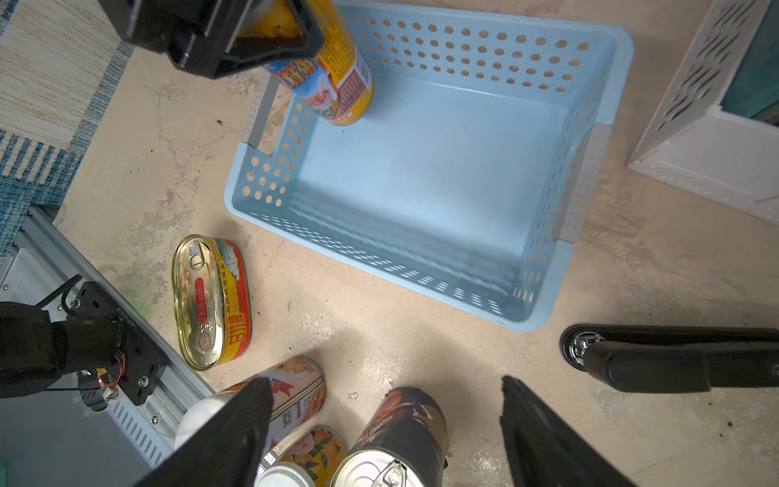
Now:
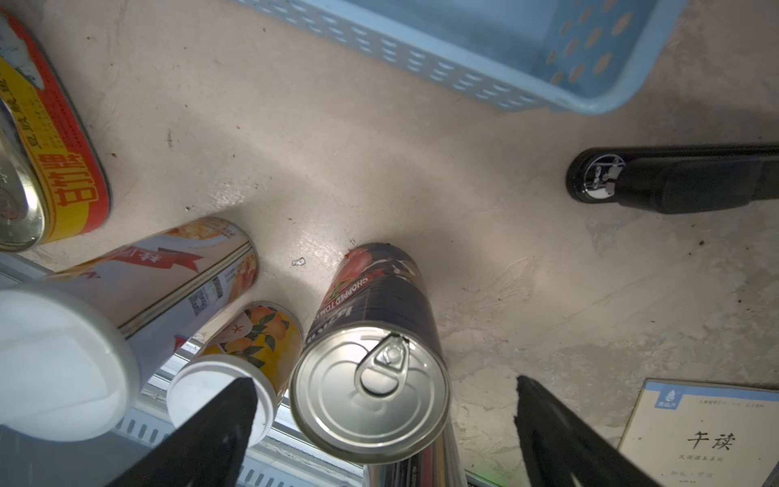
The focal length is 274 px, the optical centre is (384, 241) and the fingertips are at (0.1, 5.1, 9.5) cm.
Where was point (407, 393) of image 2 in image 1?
out of view
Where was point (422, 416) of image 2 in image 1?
out of view
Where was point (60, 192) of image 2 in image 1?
[231, 337]
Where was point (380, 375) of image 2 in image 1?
out of view
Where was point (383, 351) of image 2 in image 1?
[389, 473]
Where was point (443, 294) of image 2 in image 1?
[466, 442]
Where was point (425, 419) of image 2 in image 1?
out of view
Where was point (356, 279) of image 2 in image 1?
[386, 416]
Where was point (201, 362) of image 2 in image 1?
[278, 466]
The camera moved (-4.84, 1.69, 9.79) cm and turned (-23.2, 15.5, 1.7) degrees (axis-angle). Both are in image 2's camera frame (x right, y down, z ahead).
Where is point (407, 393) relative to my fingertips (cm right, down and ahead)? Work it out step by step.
Same point in image 1: out of view, so can't triangulate
Depth ≈ 12.6 cm
Right of the camera ≈ 1.0 cm
Down from the camera ≈ 6.5 cm
From the fingertips = (right, down, depth) − fingertips = (1.0, 6.5, 12.6) − (0.1, 5.1, 9.5) = (0.9, 1.4, 3.1) cm
Would closing now pinch that exact spot? no
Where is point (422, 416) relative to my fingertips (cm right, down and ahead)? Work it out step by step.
Same point in image 1: out of view, so can't triangulate
Depth ≈ 13.0 cm
Right of the camera ≈ 1.8 cm
Down from the camera ≈ 7.8 cm
From the fingertips = (right, down, depth) − fingertips = (1.8, 7.8, 13.0) − (0.1, 5.1, 9.5) = (1.7, 2.7, 3.5) cm
Would closing now pinch that exact spot? no
